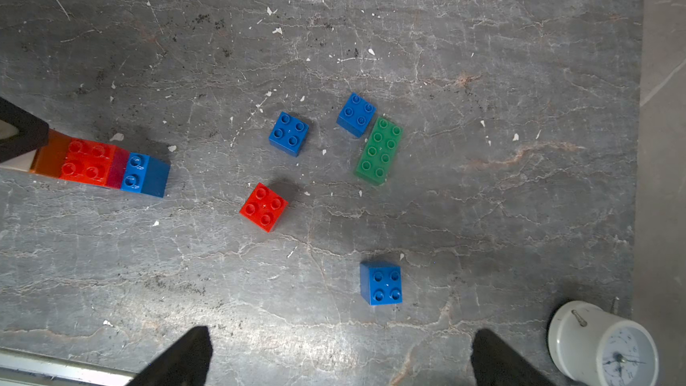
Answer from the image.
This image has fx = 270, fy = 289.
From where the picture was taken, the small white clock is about 267 millimetres away.
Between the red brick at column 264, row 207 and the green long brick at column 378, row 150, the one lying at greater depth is the green long brick.
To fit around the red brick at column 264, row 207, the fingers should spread 32 millimetres.
